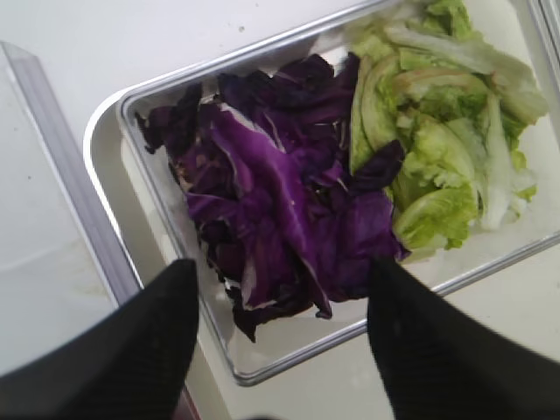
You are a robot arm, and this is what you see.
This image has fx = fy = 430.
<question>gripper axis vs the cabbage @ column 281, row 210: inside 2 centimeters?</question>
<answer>yes</answer>
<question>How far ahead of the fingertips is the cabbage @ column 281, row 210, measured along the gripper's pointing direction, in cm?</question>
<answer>7.5</answer>
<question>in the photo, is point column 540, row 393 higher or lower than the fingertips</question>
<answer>lower</answer>
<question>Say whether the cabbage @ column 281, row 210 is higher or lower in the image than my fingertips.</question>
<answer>higher</answer>
